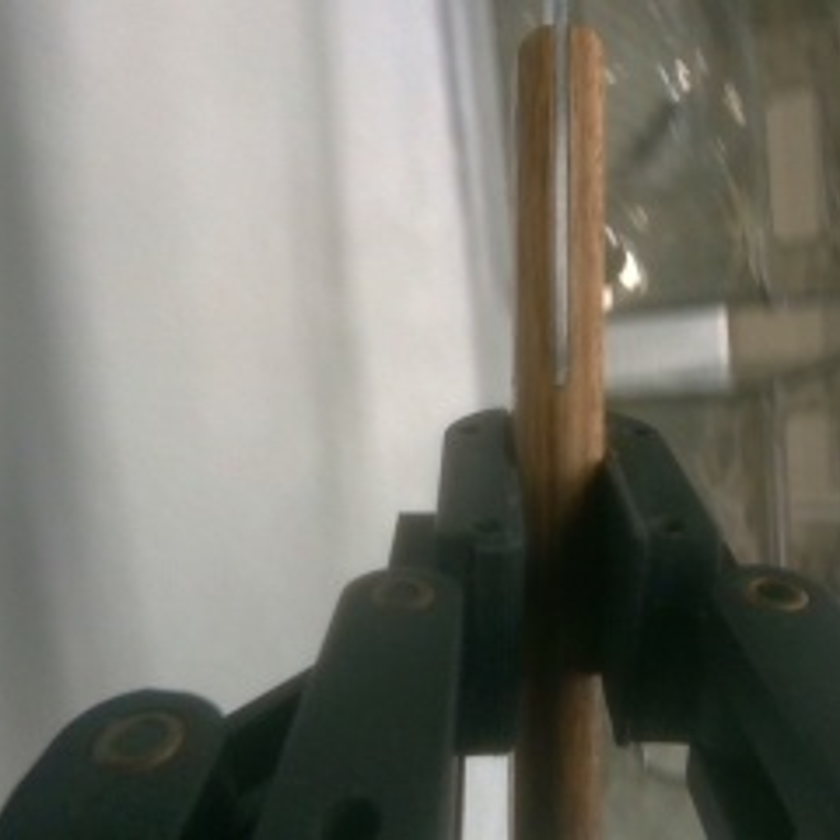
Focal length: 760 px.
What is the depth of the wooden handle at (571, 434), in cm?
8.7
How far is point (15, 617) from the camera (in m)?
0.113
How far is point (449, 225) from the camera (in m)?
0.215
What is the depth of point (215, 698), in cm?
14.3
